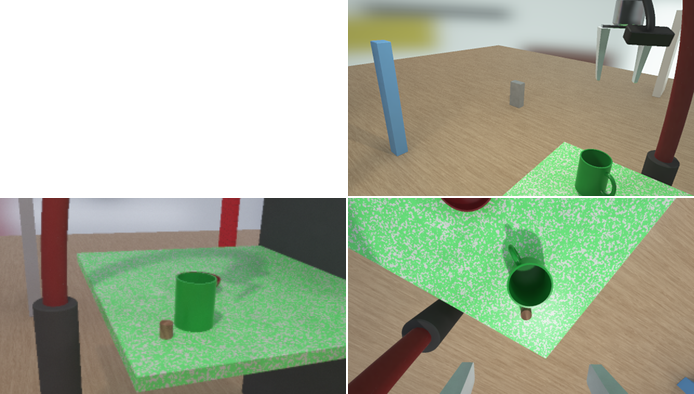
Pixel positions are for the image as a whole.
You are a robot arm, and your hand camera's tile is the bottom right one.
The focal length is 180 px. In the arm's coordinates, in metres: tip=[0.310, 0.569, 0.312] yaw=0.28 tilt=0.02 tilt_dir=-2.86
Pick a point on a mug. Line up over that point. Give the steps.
Mug: pixel (528, 281)
Where the gripper would land: (524, 276)
Offset right in the image ≈ 0.009 m
Offset up in the image ≈ -0.011 m
Image right, in the arm's axes = (cos(yaw), sin(yaw)) = (cos(0.28), sin(0.28)) = (0.961, 0.276)
Image up, in the arm's axes = (-sin(yaw), cos(yaw)) = (-0.276, 0.961)
Move = offset right × image right + offset up × image up = 0.009 × (0.961, 0.276) + (-0.011) × (-0.276, 0.961) = (0.012, -0.008) m
New position = tip + move = (0.310, 0.569) + (0.012, -0.008) = (0.322, 0.561) m
Length of the move = √(0.012² + (-0.008)²) = 0.014 m
Already lined up (within 0.02 m)? 0.014 < 0.02, so yes
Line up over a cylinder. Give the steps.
Cylinder: pixel (526, 313)
Where the gripper would land: (524, 276)
Offset right in the image ≈ 0.006 m
Offset up in the image ≈ -0.078 m
Image right, in the arm's axes = (cos(yaw), sin(yaw)) = (cos(0.28), sin(0.28)) = (0.961, 0.276)
Image up, in the arm's axes = (-sin(yaw), cos(yaw)) = (-0.276, 0.961)
Move = offset right × image right + offset up × image up = 0.006 × (0.961, 0.276) + (-0.078) × (-0.276, 0.961) = (0.027, -0.073) m
New position = tip + move = (0.310, 0.569) + (0.027, -0.073) = (0.337, 0.496) m
Length of the move = √(0.027² + (-0.073)²) = 0.078 m
Already lined up (within 0.02 m)? 0.078 ≥ 0.02, so no
